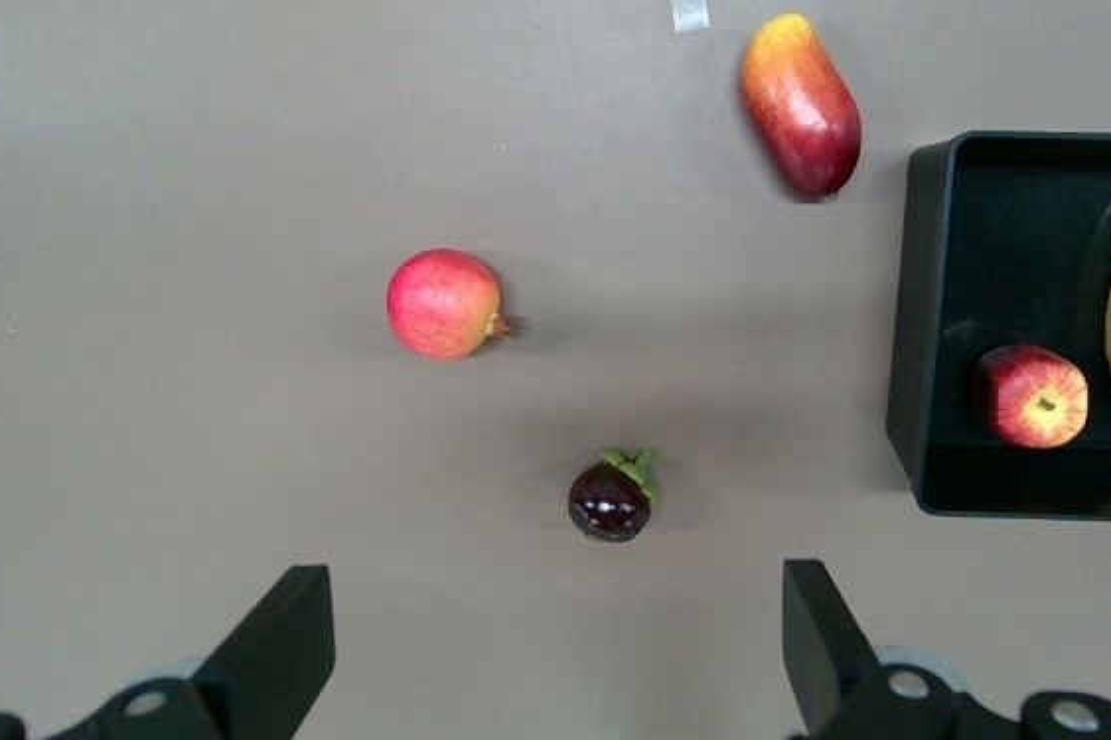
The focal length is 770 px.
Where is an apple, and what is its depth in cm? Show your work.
Pixel: (1027, 389)
Opposite edges: (1029, 344), (1029, 446)
Span in the image = 446 - 344 = 102 px
Physical span: about 6.9 cm
Distance = focal length * physical span / span in the image = 770 * 6.9 / 102 = 52.1 cm
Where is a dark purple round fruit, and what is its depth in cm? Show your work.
Pixel: (610, 494)
Opposite edges: (611, 450), (611, 541)
Span in the image = 541 - 450 = 91 px
Physical span: about 6.5 cm
Distance = focal length * physical span / span in the image = 770 * 6.5 / 91 = 55.0 cm
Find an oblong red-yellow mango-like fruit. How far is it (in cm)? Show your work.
Pixel: (798, 103)
Opposite edges: (759, 30), (843, 184)
Span in the image = sqrt((843 - 759)^2 + (184 - 30)^2) = 175 px
Physical span: about 11.3 cm
Distance = focal length * physical span / span in the image = 770 * 11.3 / 175 = 49.7 cm
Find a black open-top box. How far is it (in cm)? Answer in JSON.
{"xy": [1019, 214], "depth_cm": 54.1}
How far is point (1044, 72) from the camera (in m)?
0.521
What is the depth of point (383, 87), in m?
0.547
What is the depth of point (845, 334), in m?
0.564
